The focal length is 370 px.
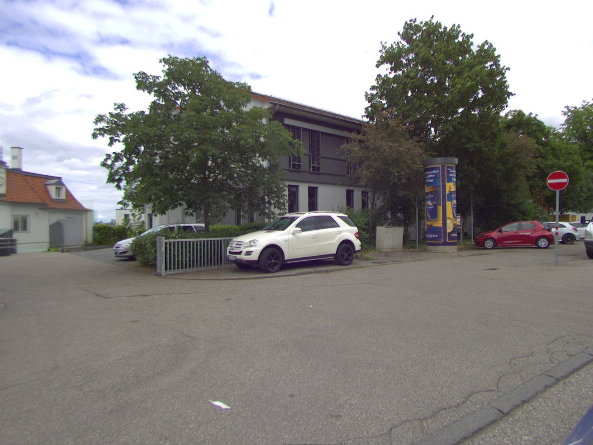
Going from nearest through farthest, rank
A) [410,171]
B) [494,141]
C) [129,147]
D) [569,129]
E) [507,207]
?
1. [129,147]
2. [410,171]
3. [494,141]
4. [507,207]
5. [569,129]

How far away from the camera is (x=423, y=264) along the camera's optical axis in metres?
12.2

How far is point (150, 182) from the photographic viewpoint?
1264 cm

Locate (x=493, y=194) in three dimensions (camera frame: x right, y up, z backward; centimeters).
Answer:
(1424, 192, -2594)

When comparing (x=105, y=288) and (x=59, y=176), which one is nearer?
(x=105, y=288)

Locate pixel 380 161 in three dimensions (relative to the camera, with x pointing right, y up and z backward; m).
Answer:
(3.87, 2.72, -16.77)

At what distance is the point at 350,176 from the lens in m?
23.8

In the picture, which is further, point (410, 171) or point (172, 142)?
point (410, 171)

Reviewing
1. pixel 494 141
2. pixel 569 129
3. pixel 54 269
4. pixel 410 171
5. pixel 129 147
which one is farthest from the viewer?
pixel 569 129

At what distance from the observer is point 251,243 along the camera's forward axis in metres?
10.7

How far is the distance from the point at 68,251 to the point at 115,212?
149ft

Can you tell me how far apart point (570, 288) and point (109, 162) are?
12846mm

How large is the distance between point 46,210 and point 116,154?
33.3 meters

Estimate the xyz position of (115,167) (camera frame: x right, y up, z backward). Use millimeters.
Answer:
(-6198, 1819, -12885)

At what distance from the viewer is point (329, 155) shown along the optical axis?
22569mm

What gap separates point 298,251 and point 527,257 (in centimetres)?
904

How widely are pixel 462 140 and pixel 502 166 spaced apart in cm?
355

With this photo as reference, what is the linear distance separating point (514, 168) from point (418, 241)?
753 cm

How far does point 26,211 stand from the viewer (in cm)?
3587

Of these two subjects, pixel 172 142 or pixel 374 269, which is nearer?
pixel 374 269

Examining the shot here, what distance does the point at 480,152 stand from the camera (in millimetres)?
19253

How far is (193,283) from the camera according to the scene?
957 centimetres

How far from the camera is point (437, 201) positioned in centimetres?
1630
